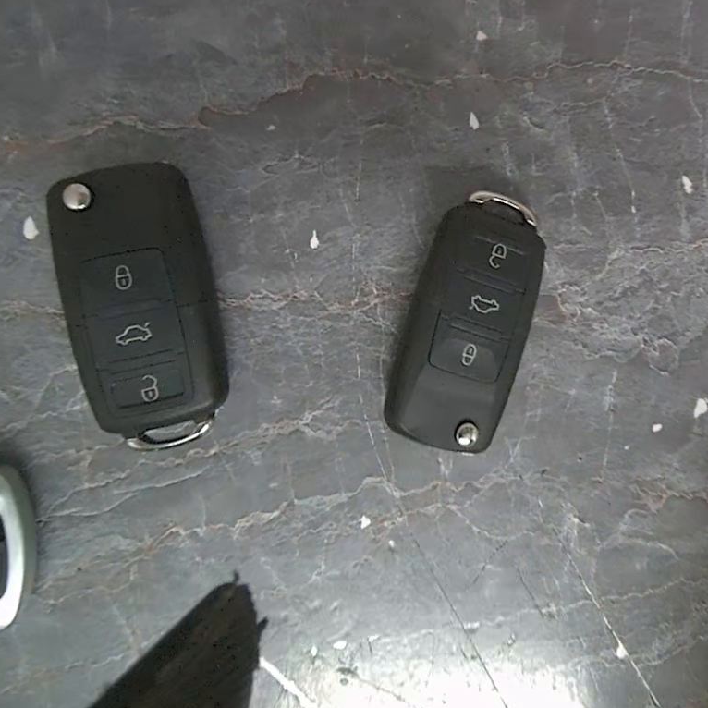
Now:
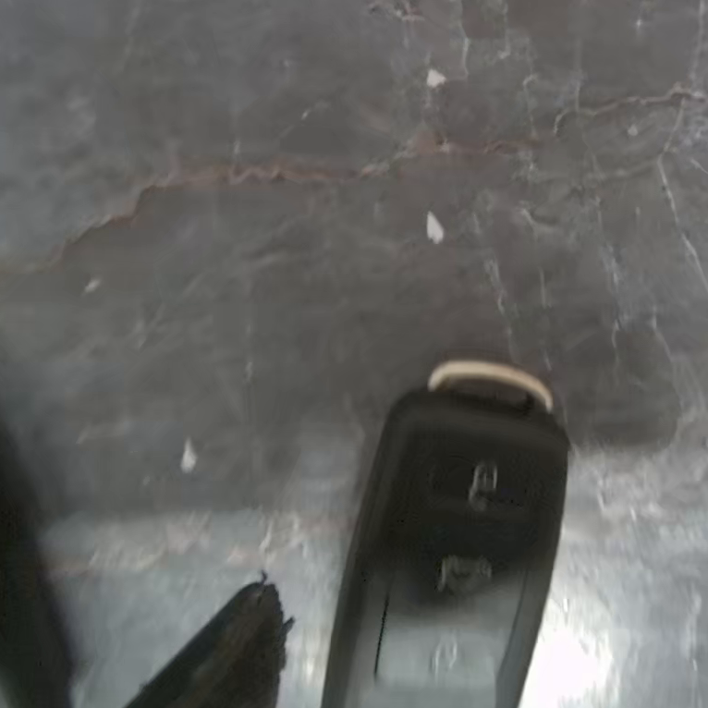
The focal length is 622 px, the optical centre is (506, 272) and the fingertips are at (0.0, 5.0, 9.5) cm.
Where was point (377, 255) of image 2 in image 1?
[439, 132]
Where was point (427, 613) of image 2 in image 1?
[460, 325]
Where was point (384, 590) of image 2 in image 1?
[437, 308]
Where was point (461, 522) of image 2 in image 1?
[484, 275]
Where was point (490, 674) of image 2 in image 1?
[492, 373]
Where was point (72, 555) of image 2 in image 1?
[235, 294]
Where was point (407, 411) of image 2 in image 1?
[456, 211]
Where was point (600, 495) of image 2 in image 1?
[559, 297]
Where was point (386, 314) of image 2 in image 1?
[441, 168]
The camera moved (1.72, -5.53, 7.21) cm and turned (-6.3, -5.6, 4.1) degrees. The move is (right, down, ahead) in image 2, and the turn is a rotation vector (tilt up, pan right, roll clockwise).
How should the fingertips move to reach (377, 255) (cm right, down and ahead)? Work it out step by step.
Match in image 1: (439, 132)
Lens distortion: small
Without the rotation = (439, 132) rotated by (6.3, 5.6, -4.1) degrees = (486, 62)
Parallax in y = 62 - 255 = -193 px
Pixels from centre = 62 - 272 = -210 px
Depth = (focal length · move down - pixels from centre · move ahead) / parallax = (622 · (-5.53) - (-210) · 7.21) / (-193) = (-3439.66 - (-1514.1)) / (-193) = -1925.56 / (-193) = 10.0 cm
Right of the camera = (x - centre x) · depth / focal length = (377 - 506) · 10.0 / 622 = -2.1 cm
Down from the camera = (y - centre y) · depth / focal length = (255 - 272) · 10.0 / 622 = -0.3 cm
Offset = (right, down, depth) - fingertips = (-2.1, -0.3, 10.0) - (0.0, 5.0, 9.5) = (-2.1, -5.3, 0.5) cm
Between the fingers? no
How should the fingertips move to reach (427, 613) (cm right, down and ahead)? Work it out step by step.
Match in image 1: (460, 325)
Lens distortion: small
Without the rotation = (460, 325) rotated by (6.3, 5.6, -4.1) degrees = (522, 257)
Parallax in y = 257 - 613 = -356 px
Pixels from centre = 257 - 272 = -15 px
Depth = (focal length · move down - pixels from centre · move ahead) / parallax = (622 · (-5.53) - (-15) · 7.21) / (-356) = (-3439.66 - (-108.15)) / (-356) = -3331.51 / (-356) = 9.4 cm
Right of the camera ≈ -1.2 cm
Down from the camera ≈ 4.8 cm
Offset = (right, down, depth) - fingertips = (-1.2, 4.8, 9.4) - (0.0, 5.0, 9.5) = (-1.2, -0.2, -0.1) cm
Between the fingers? yes
